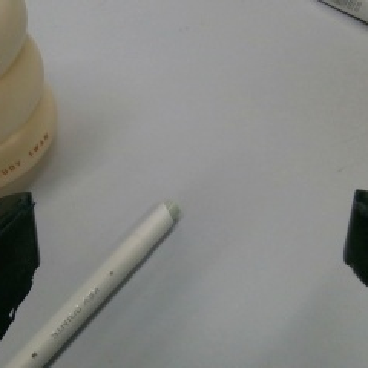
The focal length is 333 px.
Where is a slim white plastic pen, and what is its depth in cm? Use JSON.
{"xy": [100, 282], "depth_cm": 16.0}
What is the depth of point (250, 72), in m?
0.26
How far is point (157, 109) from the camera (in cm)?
23.5
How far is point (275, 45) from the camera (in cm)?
28.0
